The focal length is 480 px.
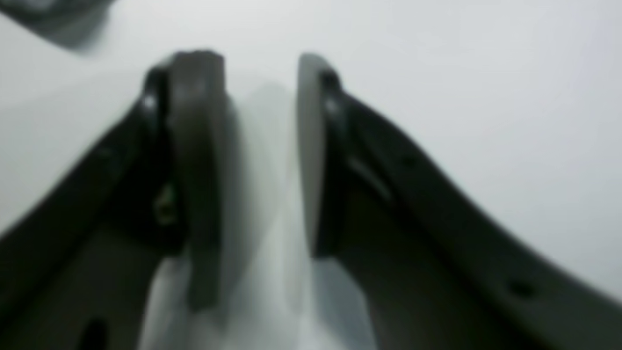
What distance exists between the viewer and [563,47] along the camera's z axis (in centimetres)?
13.2

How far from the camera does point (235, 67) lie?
0.121 meters

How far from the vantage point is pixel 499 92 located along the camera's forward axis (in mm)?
129

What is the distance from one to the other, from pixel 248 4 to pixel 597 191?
3.97 inches

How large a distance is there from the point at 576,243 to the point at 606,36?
0.182ft

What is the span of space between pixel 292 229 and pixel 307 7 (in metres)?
0.057

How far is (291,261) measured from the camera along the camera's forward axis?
121mm

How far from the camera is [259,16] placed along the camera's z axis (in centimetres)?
12.2

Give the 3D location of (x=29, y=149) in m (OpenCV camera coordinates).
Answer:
(-0.069, -0.006, 0.111)

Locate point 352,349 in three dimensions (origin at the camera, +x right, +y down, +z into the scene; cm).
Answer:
(0.9, 4.1, 12.1)

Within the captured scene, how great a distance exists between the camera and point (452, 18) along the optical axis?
129 millimetres

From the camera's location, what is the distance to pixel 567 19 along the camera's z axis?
0.133m

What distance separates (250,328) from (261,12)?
79 mm

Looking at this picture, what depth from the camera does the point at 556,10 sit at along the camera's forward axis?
0.133 meters

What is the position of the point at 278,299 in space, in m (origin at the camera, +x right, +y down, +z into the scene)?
(-0.008, 0.030, 0.120)

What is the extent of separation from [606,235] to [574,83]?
3.9 centimetres

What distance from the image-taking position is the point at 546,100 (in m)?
0.130

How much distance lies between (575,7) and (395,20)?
0.049 meters
